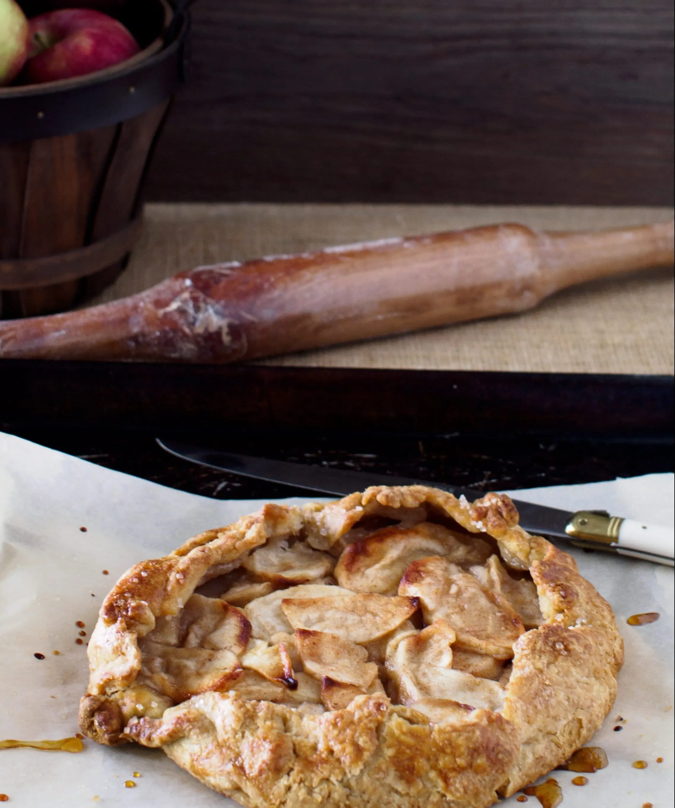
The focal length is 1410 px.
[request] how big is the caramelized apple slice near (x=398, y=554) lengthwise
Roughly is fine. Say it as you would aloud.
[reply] Sixty-seven millimetres
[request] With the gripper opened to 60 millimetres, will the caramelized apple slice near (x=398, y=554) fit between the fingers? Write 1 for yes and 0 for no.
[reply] 1
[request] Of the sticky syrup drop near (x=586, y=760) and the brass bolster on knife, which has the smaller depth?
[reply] The sticky syrup drop
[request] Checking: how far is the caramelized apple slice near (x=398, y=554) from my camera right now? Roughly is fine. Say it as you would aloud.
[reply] Six hundred nineteen millimetres
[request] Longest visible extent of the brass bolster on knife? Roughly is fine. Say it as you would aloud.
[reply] Twenty-five millimetres
